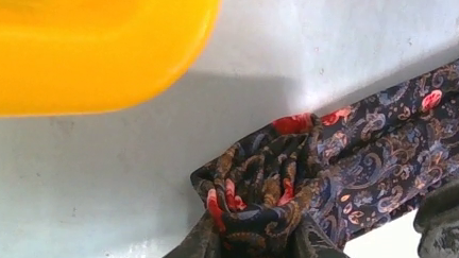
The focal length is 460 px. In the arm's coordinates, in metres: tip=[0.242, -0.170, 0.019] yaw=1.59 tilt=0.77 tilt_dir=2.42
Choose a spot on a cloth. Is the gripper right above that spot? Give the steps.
Cloth: pixel (347, 167)
Spot straight below the gripper: (241, 203)
Gap right in the picture ~ 0.042 m
Gap up in the picture ~ 0.007 m
Picture right, in the arm's axes = (cos(yaw), sin(yaw)) = (cos(1.59), sin(1.59)) = (-0.019, 1.000)
Picture up, in the arm's axes = (-sin(yaw), cos(yaw)) = (-1.000, -0.019)
Move = gap right * picture right + gap up * picture up = 0.042 * (-0.019, 1.000) + 0.007 * (-1.000, -0.019) = (-0.008, 0.042) m
Goal = tip + move = (0.242, -0.170) + (-0.008, 0.042) = (0.234, -0.128) m
Distance to move = sqrt((-0.008)**2 + 0.042**2) = 0.043 m
Lined up (within 0.02 m)? 0.043 >= 0.02, so no
